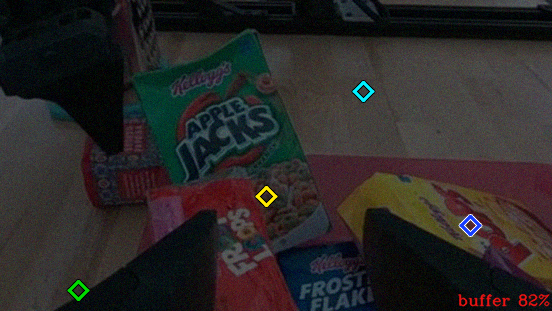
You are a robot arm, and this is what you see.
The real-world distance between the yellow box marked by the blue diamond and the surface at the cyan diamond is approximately 28.1 centimeters.
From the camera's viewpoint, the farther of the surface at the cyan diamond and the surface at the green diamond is the surface at the cyan diamond.
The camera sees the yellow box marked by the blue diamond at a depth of 23.9 centimeters.
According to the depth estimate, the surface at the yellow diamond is 24.9 centimeters from the camera.
